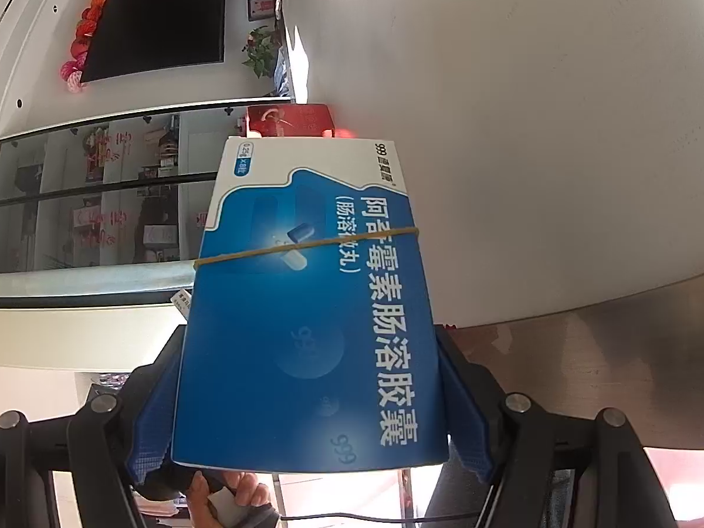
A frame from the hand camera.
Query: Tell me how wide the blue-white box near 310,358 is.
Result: Looks like 7.5 cm.
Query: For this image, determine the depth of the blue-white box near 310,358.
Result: Estimated at 9.9 cm.
